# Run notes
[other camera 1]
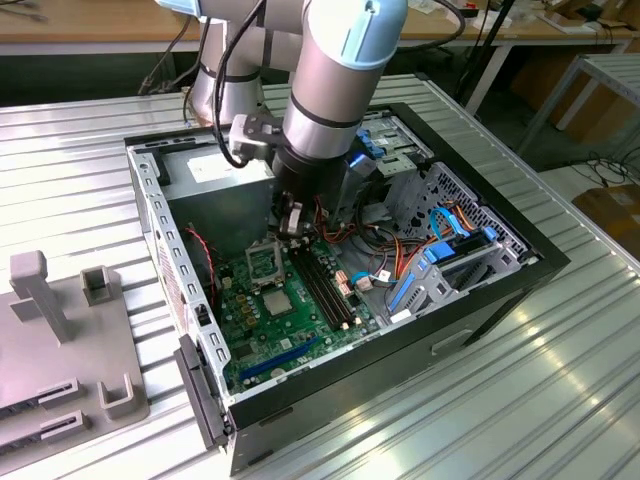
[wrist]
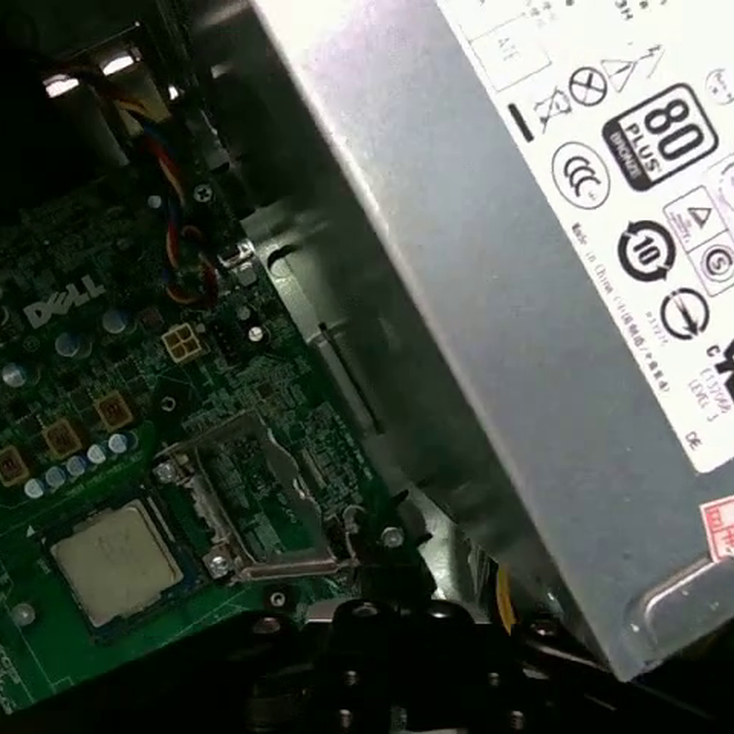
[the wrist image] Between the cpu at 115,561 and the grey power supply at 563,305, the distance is 0.18m.
